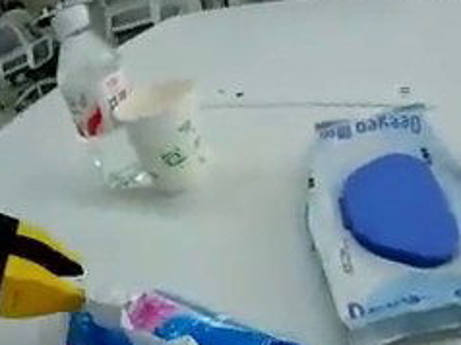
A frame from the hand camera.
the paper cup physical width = 5.9 centimeters
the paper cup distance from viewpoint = 31.6 centimeters
